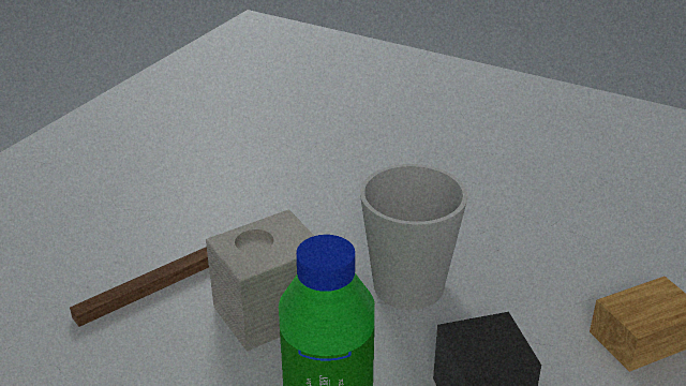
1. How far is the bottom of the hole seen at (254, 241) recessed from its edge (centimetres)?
approx. 0.5 centimeters
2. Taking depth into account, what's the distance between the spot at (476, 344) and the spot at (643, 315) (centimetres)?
approx. 11.7 centimeters
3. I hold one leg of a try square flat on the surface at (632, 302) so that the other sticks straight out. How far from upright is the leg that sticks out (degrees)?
approx. 0°
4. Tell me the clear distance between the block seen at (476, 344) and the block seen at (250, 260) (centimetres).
approx. 8.5 centimeters
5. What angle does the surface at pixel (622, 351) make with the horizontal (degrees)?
approx. 90°
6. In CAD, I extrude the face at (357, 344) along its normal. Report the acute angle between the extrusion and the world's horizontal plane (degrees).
approx. 0°
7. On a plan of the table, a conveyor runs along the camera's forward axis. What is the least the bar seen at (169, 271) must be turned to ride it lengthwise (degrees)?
approx. 52°
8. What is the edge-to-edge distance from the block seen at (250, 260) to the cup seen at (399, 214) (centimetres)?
approx. 3.1 centimeters
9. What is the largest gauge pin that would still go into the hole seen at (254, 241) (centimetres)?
approx. 2.5 centimeters
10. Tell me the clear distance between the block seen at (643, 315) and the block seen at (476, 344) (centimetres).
approx. 6.7 centimeters
